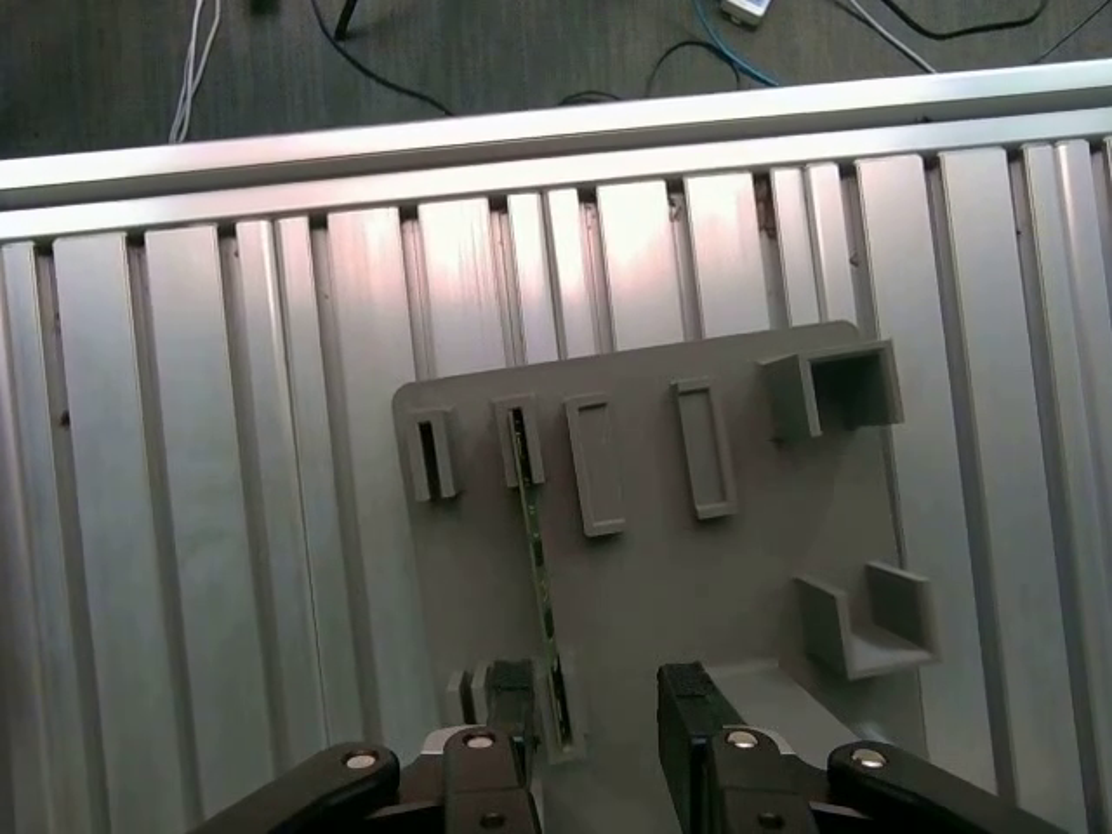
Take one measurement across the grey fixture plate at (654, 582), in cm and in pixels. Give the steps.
Actual size ≈ 20.5 cm
Edges: (426, 624), (895, 555)
Size in pixels = √((895 − 426)² + (624 − 555)²) = 474 px
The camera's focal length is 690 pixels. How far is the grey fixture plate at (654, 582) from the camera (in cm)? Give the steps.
Distance from the camera = focal length × actual size ÷ size in pixels = 690 × 20.5 ÷ 474 = 29.8 cm
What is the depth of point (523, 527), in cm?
29.4
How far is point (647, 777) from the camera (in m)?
0.295
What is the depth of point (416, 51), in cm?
114.7
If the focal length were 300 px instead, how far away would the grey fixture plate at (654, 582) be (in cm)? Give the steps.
Distance from the camera = focal length × actual size ÷ size in pixels = 300 × 20.5 ÷ 474 = 13.0 cm
